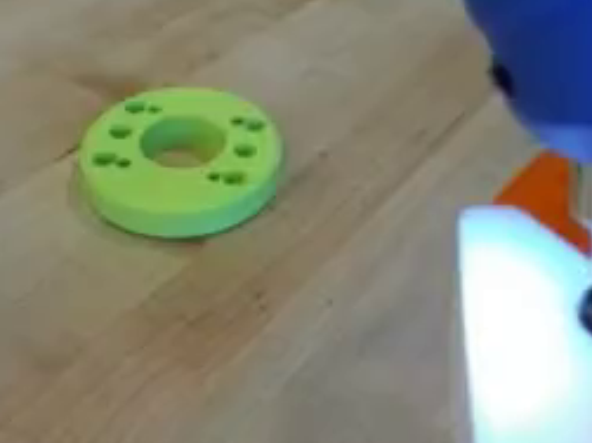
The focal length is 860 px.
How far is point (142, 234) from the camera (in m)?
0.372
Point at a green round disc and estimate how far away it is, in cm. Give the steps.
Pixel: (182, 151)
Endpoints: (79, 162), (281, 162)
Apparent span = 281 − 79 = 202 px
Actual span ≈ 8.8 cm
Depth = focal length × actual span / apparent span = 860 × 8.8 / 202 = 37.5 cm
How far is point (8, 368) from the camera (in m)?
0.313
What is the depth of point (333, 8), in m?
0.544
